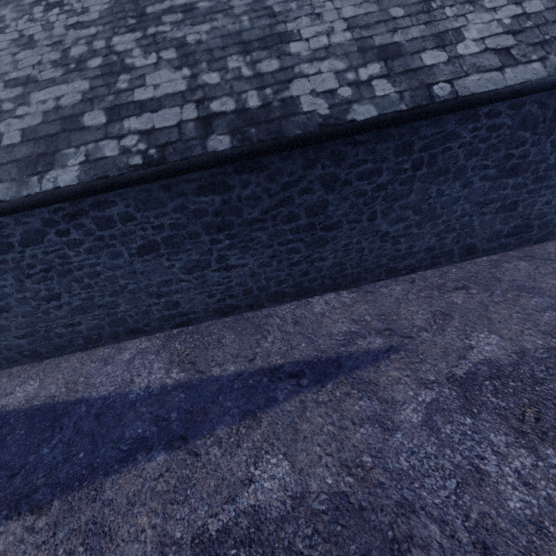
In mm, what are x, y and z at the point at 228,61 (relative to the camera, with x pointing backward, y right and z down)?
(-4215, -757, -3286)

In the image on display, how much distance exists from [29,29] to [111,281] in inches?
178

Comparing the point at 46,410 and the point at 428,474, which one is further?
the point at 46,410

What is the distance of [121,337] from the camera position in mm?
5406

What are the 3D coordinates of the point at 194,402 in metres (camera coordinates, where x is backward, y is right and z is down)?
(-3.97, -1.20, 1.78)

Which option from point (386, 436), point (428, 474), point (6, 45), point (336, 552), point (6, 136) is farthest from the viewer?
point (6, 45)

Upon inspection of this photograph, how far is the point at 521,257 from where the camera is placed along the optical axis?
528 centimetres

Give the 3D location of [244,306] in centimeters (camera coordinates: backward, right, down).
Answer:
(-540, -65, 55)

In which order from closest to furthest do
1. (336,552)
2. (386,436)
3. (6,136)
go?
(336,552)
(386,436)
(6,136)

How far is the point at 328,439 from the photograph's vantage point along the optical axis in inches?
126

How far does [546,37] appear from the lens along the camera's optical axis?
4.04 meters

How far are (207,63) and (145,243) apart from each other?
9.56ft

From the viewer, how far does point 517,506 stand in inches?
96.0

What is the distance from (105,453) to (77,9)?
713 centimetres

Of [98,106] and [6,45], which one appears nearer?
[98,106]

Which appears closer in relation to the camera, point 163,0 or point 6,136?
point 6,136

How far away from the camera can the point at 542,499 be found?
2451 mm

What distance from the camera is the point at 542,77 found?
3.84 metres

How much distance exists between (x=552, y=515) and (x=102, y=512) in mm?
4315

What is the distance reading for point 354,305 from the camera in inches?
199

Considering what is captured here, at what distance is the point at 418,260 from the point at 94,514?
601cm

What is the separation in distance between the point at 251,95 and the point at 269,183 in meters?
1.24

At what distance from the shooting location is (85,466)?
3.49 m
